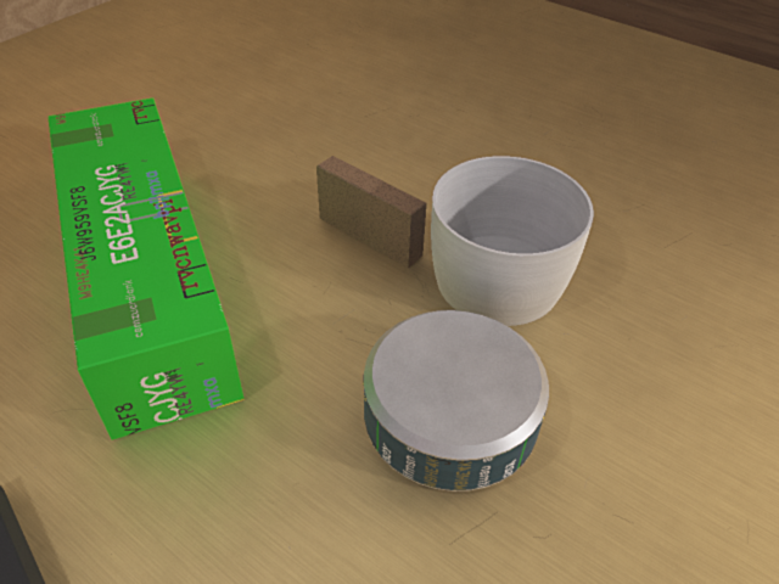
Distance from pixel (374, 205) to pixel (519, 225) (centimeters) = 9.2
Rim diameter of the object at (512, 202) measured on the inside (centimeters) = 8.1
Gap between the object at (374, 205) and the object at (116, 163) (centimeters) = 7.9
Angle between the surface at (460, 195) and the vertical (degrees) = 3
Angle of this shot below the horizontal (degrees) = 45
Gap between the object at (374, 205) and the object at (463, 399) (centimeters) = 6.4
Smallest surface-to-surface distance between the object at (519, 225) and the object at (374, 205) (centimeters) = 0.6
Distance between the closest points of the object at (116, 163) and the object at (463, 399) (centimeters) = 6.0
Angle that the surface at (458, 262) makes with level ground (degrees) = 88
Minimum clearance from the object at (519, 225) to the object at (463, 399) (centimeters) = 1.8
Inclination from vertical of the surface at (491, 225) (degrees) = 11
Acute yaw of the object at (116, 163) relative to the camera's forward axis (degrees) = 23
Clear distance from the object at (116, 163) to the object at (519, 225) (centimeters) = 11.7
